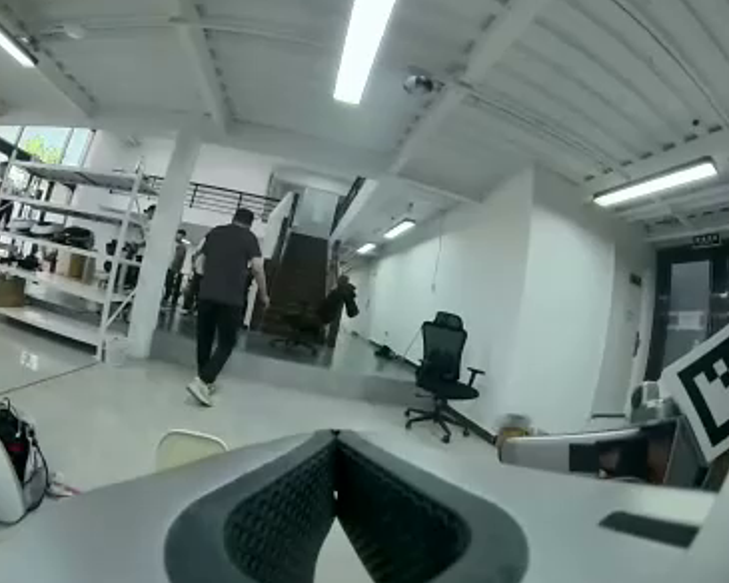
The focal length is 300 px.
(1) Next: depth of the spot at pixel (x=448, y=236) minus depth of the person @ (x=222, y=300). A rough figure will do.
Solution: ~2.1 meters
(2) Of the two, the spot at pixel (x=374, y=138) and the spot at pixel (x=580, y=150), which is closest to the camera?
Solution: The spot at pixel (x=580, y=150)
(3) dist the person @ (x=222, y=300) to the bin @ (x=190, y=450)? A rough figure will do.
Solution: ~1.8 meters
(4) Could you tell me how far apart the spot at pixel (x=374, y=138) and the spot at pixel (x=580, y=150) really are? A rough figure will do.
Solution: ~2.0 meters
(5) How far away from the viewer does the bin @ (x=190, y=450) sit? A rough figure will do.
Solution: ~0.6 meters
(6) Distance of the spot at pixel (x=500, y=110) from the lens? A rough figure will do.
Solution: ~2.2 meters
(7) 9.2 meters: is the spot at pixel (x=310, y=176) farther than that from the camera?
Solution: No
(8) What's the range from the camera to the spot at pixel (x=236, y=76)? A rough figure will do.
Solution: ~2.2 meters
